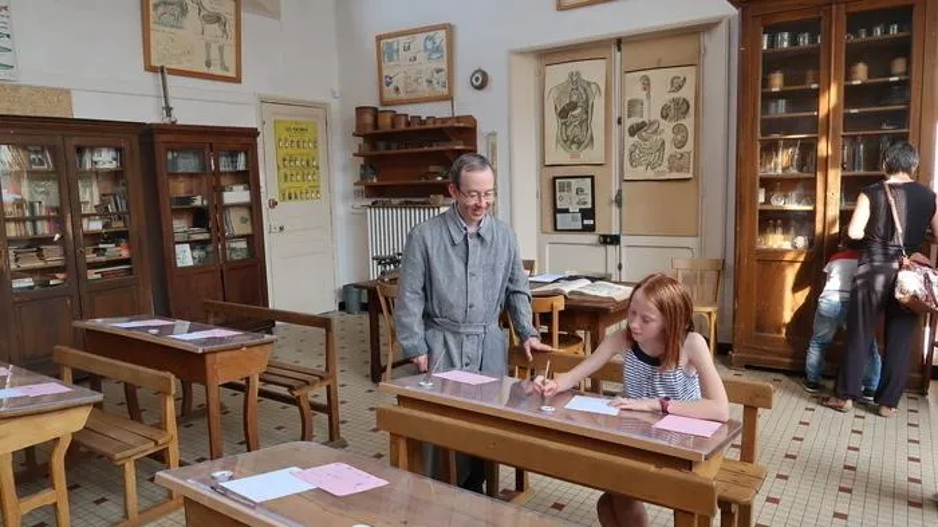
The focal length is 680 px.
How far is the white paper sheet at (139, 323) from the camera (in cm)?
367.4
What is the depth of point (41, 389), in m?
2.54
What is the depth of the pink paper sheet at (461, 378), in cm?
228.1
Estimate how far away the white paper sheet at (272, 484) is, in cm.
156.1
